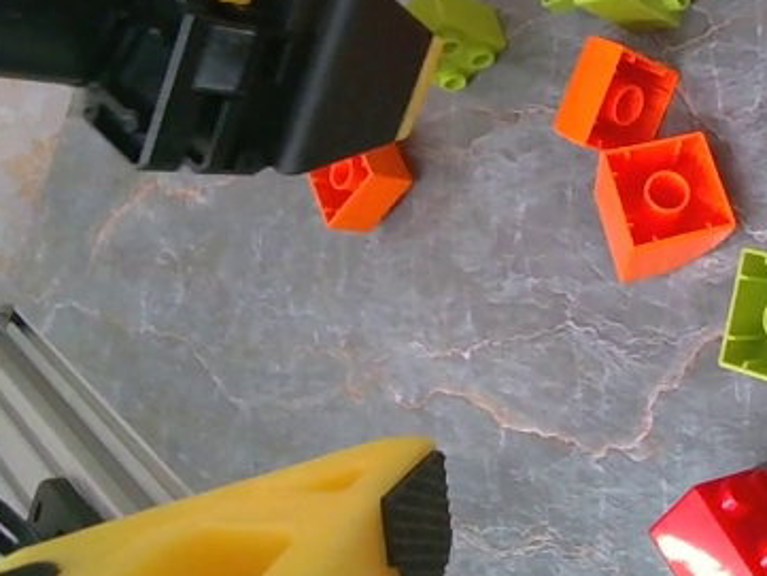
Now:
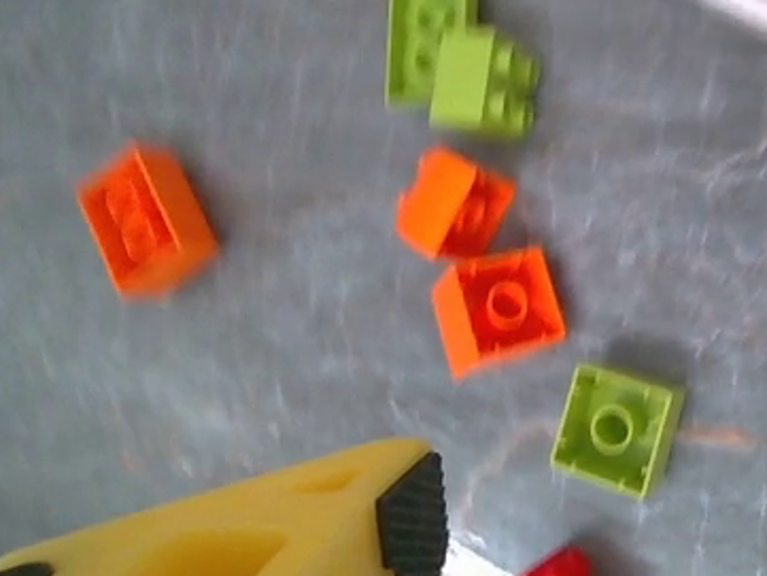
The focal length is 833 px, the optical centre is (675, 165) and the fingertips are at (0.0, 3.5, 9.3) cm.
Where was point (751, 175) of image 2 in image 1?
out of view
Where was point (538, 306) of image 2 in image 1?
[702, 194]
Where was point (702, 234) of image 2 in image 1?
out of view
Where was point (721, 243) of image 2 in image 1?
out of view
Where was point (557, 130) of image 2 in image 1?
[718, 7]
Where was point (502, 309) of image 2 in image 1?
[661, 199]
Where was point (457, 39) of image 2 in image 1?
out of view
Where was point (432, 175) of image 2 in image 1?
[583, 67]
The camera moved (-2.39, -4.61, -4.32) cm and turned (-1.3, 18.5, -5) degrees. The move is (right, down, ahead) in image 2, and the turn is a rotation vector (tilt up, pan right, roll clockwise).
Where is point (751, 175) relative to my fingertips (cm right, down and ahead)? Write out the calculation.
Match in image 1: out of view, so can't triangulate
Depth ≈ 27.7 cm
Right of the camera = (x − centre x) × depth / focal length = (751 − 675) × 27.7 / 833 = 2.5 cm
Down from the camera = (y − centre y) × depth / focal length = (175 − 165) × 27.7 / 833 = 0.3 cm
Offset = (right, down, depth) − fingertips = (2.5, 0.3, 27.7) − (0.0, 3.5, 9.3) = (2.5, -3.2, 18.4) cm
Would closing now pinch that exact spot? no
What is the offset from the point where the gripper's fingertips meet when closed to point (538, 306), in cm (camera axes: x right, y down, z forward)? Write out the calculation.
Match in image 1: (702, 194)
Lens distortion: small
Without the rotation = (702, 194) rotated by (1.3, -18.5, 5) degrees = (424, 166)
Parallax in y = 166 − 306 = -140 px
Pixels from centre = 166 − 165 = 1 px
Depth = (focal length × move down − pixels from centre × move ahead) / parallax = (833 × (-4.61) − 1 × (-4.32)) / (-140) = (-3840.13 − (-4.32)) / (-140) = -3835.81 / (-140) = 27.4 cm
Right of the camera = (x − centre x) × depth / focal length = (538 − 675) × 27.4 / 833 = -4.5 cm
Down from the camera = (y − centre y) × depth / focal length = (306 − 165) × 27.4 / 833 = 4.6 cm
Offset = (right, down, depth) − fingertips = (-4.5, 4.6, 27.4) − (0.0, 3.5, 9.3) = (-4.5, 1.1, 18.1) cm
Would closing now pinch that exact spot? no
